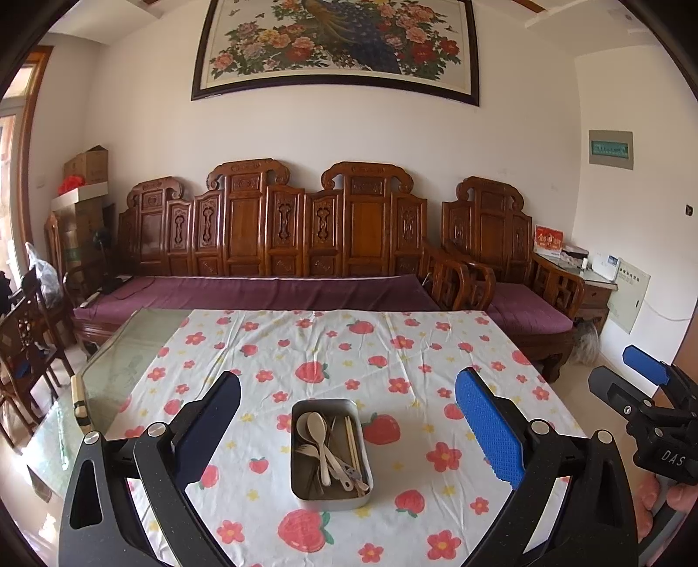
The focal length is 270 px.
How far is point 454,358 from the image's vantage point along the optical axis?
69.3cm

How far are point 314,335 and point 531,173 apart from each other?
70.33 inches

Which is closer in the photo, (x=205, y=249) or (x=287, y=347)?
(x=287, y=347)

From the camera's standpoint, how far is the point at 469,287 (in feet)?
3.212

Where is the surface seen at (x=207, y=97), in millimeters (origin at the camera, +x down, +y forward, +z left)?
(-1243, 1148, 875)

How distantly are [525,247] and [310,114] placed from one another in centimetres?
161.0

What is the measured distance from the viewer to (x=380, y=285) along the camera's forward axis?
1401mm

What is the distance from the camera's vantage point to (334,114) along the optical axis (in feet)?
4.196

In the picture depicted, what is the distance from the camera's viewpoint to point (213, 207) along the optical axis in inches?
55.11

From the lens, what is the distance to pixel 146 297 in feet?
3.793

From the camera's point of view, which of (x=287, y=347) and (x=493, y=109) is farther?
(x=493, y=109)

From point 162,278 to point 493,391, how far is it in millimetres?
1772

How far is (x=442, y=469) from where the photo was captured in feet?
1.275

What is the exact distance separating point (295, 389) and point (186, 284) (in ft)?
3.733

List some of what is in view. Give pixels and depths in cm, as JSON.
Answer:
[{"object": "cream fork", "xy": [305, 451], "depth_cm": 40.5}, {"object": "tray", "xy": [330, 453], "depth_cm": 40.0}, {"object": "flowered cloth", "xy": [393, 362], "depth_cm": 67.8}]

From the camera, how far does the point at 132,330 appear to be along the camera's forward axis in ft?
2.304

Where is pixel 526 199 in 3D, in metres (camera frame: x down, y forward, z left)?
(-0.670, 1.470, -1.232)
